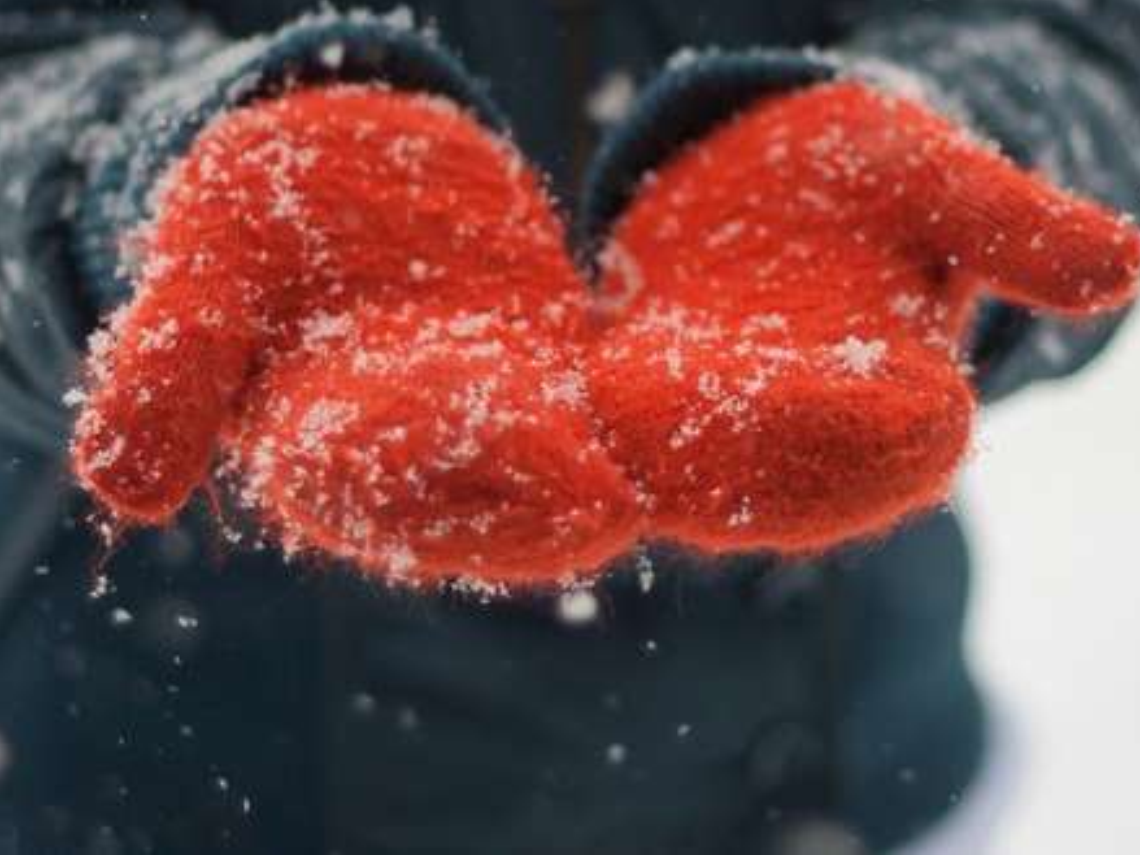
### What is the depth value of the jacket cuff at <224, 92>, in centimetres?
Around 73.5 centimetres.

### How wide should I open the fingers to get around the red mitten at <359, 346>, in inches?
Around 4.2 inches.

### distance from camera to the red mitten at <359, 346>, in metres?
Around 0.675 metres.

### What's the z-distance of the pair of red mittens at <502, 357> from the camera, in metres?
Around 0.676 metres.

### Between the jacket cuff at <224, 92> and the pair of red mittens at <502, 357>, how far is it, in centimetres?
Around 11.8 centimetres.

